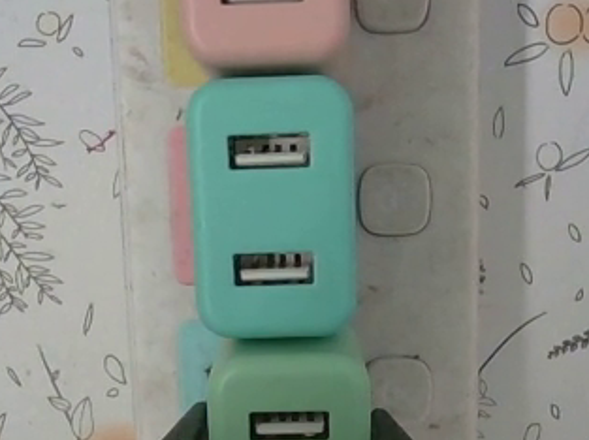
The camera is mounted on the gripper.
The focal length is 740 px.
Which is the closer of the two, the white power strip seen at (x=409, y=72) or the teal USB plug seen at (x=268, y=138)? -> teal USB plug
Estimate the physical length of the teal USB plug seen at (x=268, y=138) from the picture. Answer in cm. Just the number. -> 4
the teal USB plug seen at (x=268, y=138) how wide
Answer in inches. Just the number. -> 1
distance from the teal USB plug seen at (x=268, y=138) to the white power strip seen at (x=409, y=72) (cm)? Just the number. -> 5
